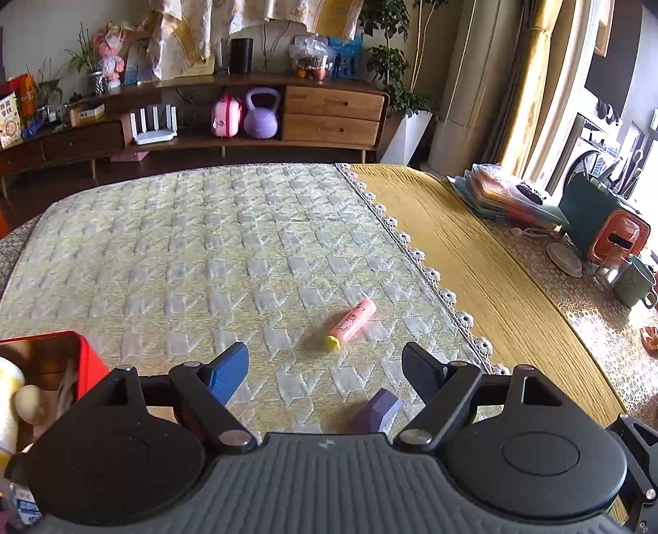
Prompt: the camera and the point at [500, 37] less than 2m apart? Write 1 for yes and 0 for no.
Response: 1

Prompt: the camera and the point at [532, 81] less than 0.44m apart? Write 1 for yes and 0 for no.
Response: 0

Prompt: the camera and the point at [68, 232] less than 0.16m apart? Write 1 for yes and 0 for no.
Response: 0

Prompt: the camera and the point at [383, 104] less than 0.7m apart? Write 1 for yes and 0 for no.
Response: 0

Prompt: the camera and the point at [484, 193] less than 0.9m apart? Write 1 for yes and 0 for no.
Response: 1

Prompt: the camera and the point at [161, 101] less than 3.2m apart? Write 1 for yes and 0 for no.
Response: 1

